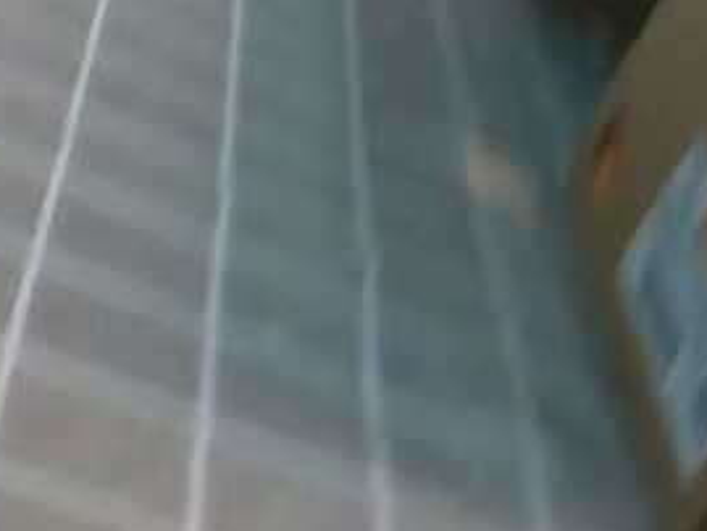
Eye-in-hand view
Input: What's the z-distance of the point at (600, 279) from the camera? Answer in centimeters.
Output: 55.1
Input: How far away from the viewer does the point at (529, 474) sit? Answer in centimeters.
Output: 44.4
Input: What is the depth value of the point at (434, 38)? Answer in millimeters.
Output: 673
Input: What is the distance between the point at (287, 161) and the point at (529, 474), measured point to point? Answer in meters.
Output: 0.137
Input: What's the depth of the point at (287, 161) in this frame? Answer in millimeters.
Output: 518
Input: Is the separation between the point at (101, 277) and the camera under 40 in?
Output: yep
